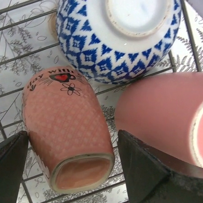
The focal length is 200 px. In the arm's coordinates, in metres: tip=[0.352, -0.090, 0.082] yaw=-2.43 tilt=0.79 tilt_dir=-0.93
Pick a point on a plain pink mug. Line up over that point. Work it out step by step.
Plain pink mug: pixel (192, 122)
Where the gripper would land: (72, 135)
Offset right in the picture ≈ 0.061 m
Offset up in the picture ≈ 0.015 m
Picture right, in the arm's axes = (cos(yaw), sin(yaw)) = (cos(-2.43), sin(-2.43)) = (-0.757, -0.653)
Picture up, in the arm's axes = (-sin(yaw), cos(yaw)) = (0.653, -0.757)
Move = offset right × picture right + offset up × picture up = 0.061 × (-0.757, -0.653) + 0.015 × (0.653, -0.757) = (-0.036, -0.051) m
New position = tip + move = (0.352, -0.090) + (-0.036, -0.051) = (0.316, -0.141) m
Length of the move = √((-0.036)² + (-0.051)²) = 0.062 m
Lined up already (within 0.02 m)? 0.062 ≥ 0.02, so no
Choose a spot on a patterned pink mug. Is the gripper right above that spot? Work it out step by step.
Patterned pink mug: pixel (67, 122)
Where the gripper would land: (72, 135)
Offset right in the picture ≈ -0.005 m
Offset up in the picture ≈ 0.013 m
Picture right, in the arm's axes = (cos(yaw), sin(yaw)) = (cos(-2.43), sin(-2.43)) = (-0.757, -0.653)
Picture up, in the arm's axes = (-sin(yaw), cos(yaw)) = (0.653, -0.757)
Move = offset right × picture right + offset up × picture up = -0.005 × (-0.757, -0.653) + 0.013 × (0.653, -0.757) = (0.012, -0.007) m
New position = tip + move = (0.352, -0.090) + (0.012, -0.007) = (0.364, -0.097) m
Length of the move = √(0.012² + (-0.007)²) = 0.014 m
Lined up (within 0.02 m)? 0.014 < 0.02, so yes
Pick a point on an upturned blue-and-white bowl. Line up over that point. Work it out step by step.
Upturned blue-and-white bowl: pixel (115, 36)
Where the gripper would land: (72, 135)
Offset right in the picture ≈ 0.034 m
Offset up in the picture ≈ 0.074 m
Picture right, in the arm's axes = (cos(yaw), sin(yaw)) = (cos(-2.43), sin(-2.43)) = (-0.757, -0.653)
Picture up, in the arm's axes = (-sin(yaw), cos(yaw)) = (0.653, -0.757)
Move = offset right × picture right + offset up × picture up = 0.034 × (-0.757, -0.653) + 0.074 × (0.653, -0.757) = (0.023, -0.078) m
New position = tip + move = (0.352, -0.090) + (0.023, -0.078) = (0.375, -0.168) m
Length of the move = √(0.023² + (-0.078)²) = 0.081 m
Lined up already (within 0.02 m)? 0.081 ≥ 0.02, so no
